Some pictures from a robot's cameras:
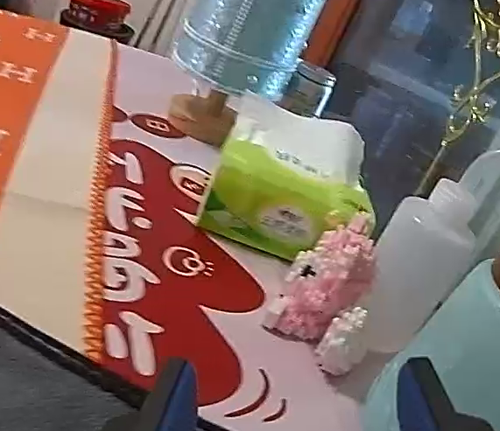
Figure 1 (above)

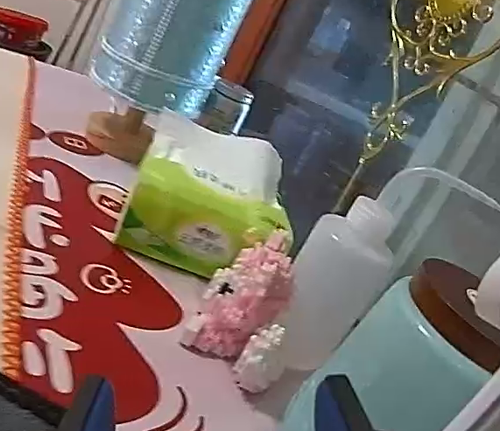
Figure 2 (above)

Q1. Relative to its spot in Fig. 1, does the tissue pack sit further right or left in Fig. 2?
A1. Left

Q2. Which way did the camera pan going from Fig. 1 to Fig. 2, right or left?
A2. Right

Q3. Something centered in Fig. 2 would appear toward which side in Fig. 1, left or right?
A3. Right

